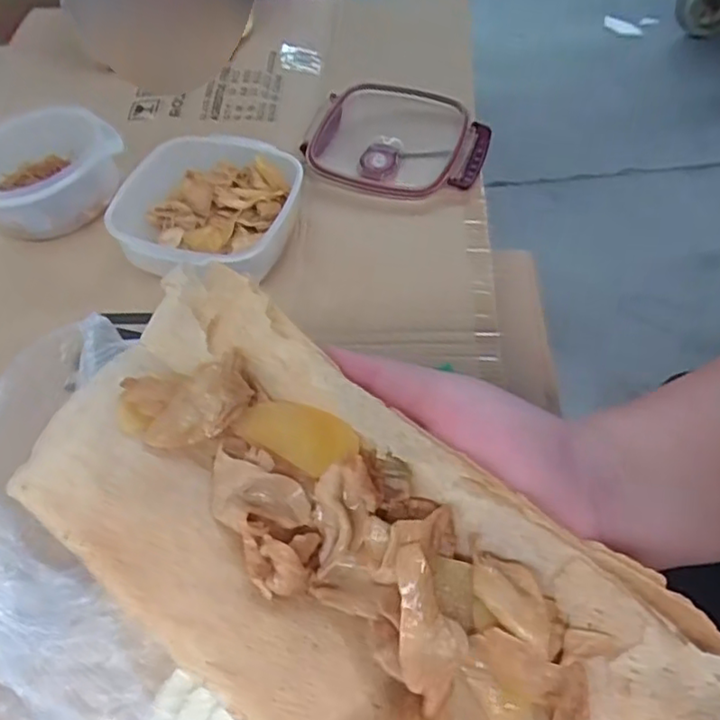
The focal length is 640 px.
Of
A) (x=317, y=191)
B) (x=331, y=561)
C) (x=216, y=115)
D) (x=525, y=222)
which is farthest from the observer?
(x=525, y=222)

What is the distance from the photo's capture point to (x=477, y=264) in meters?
0.586

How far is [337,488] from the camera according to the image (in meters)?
0.233

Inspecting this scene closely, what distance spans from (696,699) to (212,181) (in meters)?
0.550

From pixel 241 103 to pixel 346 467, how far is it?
59.4cm

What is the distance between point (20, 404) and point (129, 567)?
0.857 feet

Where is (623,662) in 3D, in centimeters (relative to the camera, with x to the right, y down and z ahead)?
(8.6, 9.9, 20.8)

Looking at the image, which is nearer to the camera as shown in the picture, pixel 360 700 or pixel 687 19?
pixel 360 700

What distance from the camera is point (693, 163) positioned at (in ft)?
3.850

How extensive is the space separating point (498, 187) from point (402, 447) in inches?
41.94

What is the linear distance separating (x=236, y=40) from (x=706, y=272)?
0.860 m

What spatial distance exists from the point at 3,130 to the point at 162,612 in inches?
23.95

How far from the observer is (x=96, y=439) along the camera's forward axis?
0.242m

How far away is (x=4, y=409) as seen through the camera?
41.4cm

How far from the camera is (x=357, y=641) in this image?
217 millimetres

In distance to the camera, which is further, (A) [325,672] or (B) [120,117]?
(B) [120,117]

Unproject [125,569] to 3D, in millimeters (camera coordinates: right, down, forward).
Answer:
(-77, 69, 209)

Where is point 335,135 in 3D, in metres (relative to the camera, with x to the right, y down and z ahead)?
(-0.027, -0.242, 0.686)

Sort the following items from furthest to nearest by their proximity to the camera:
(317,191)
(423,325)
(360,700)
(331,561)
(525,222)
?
(525,222) → (317,191) → (423,325) → (331,561) → (360,700)

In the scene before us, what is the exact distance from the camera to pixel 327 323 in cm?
55.0

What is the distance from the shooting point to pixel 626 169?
1185 mm

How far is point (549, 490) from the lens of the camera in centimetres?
23.3

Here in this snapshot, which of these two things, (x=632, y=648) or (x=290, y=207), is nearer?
(x=632, y=648)
